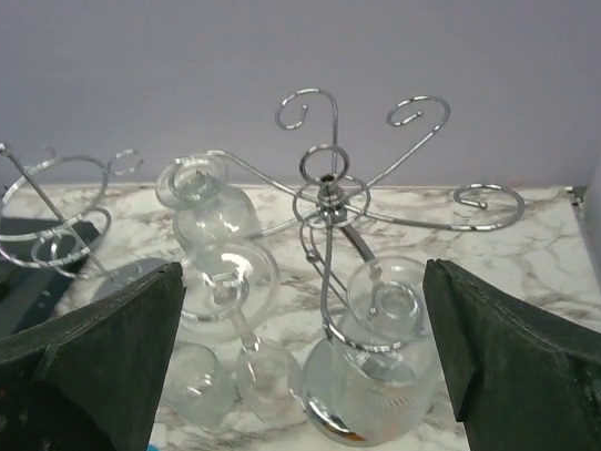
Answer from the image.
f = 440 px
- How far from the camera would you say the surface at (183, 38) is in m? Reply in plain English.
- Looking through the camera, the surface at (183, 38) is about 0.652 m away.
- For this photo, is the surface at (545, 403) or the surface at (591, 48) closer to the camera? Reply in plain English.
- Weighing the surface at (545, 403) against the surface at (591, 48) for camera distance, the nearer is the surface at (545, 403).
- Range to the surface at (214, 375) in m? Reply in plain English.
- The camera depth at the surface at (214, 375) is 0.516 m.
- From this vantage point, how far off is the surface at (542, 221) in m? Reply in plain English.
- The distance between the lens and the surface at (542, 221) is 0.664 m.
- i need the depth for the surface at (29, 297)
In m, please. Reply in plain English.
- Measured from the camera, the surface at (29, 297) is 0.681 m away.
- Between the surface at (542, 221) and the surface at (545, 403), how far is it in m? Reply in plain English.
- The distance from the surface at (545, 403) to the surface at (542, 221) is 0.687 m.
- Range to the surface at (499, 160) in m? Reply in plain English.
- From the lens, the surface at (499, 160) is about 0.699 m away.
